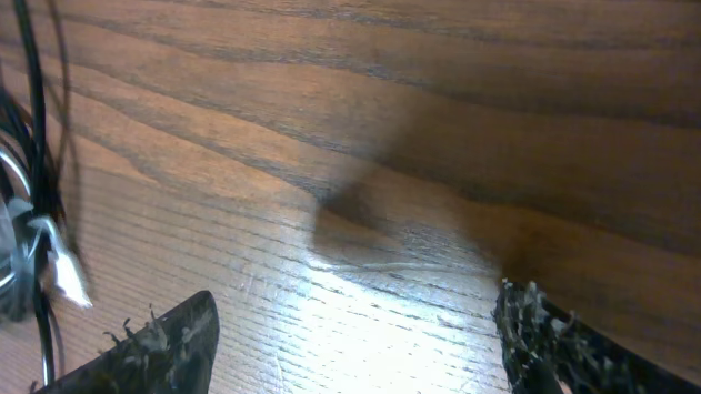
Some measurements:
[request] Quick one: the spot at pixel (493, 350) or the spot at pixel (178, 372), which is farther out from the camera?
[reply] the spot at pixel (493, 350)
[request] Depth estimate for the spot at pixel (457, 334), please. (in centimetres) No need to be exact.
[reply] 11cm
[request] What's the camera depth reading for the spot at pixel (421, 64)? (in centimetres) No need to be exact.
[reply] 10cm
